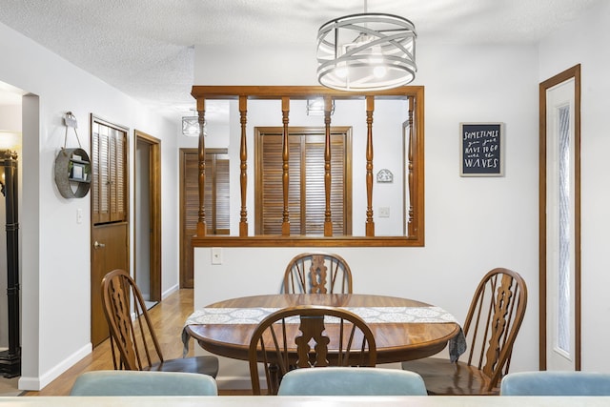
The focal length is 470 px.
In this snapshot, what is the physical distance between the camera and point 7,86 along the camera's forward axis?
2936 millimetres

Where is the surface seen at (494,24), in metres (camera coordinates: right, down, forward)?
(1.15, -1.09, 2.85)

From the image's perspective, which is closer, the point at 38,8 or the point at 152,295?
the point at 38,8

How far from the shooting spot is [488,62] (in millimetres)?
3201

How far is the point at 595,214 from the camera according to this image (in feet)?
8.61

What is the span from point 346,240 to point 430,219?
1.99ft

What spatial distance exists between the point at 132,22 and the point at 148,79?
136 cm

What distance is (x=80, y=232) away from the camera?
3.80 m

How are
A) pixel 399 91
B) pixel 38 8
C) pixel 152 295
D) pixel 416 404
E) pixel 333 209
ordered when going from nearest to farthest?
pixel 416 404, pixel 38 8, pixel 399 91, pixel 333 209, pixel 152 295

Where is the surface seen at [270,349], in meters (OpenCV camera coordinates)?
(-0.13, 0.55, 1.76)

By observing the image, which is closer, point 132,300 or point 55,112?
point 55,112

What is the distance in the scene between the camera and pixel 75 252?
3.71m

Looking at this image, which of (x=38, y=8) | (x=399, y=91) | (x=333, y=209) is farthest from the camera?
(x=333, y=209)

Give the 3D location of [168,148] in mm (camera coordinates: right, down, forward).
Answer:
(-1791, -724, 6113)

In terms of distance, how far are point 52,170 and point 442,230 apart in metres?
2.81

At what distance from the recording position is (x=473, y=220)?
3.21m

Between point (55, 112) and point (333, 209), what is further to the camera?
point (333, 209)

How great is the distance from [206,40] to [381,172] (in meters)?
2.25

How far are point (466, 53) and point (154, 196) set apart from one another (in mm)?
3948

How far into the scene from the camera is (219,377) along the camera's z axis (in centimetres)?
312

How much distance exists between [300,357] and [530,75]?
261cm

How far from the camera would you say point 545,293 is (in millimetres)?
3143

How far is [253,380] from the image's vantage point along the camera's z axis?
5.43 ft
